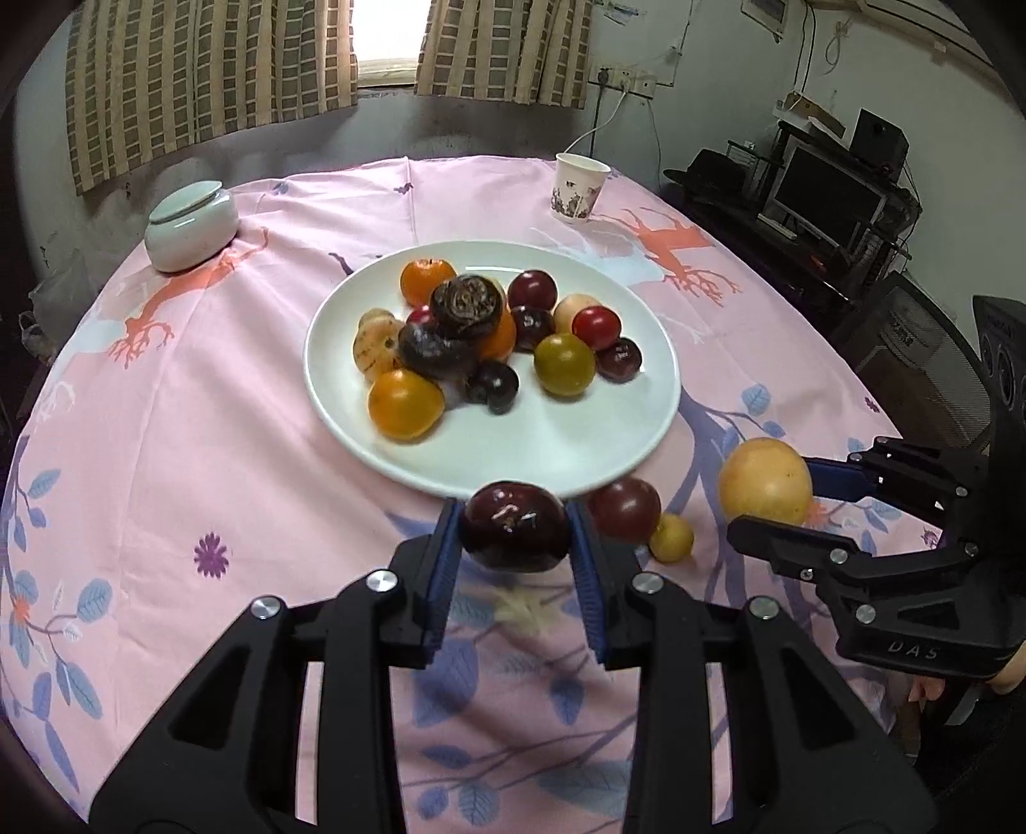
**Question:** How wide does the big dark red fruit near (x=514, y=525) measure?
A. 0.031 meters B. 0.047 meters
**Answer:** A

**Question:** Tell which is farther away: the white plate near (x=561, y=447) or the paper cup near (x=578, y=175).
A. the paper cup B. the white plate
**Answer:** A

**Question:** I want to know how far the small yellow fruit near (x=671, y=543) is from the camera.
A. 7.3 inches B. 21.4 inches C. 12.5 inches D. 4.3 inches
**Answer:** A

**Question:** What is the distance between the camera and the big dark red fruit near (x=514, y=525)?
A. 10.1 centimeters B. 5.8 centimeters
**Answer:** A

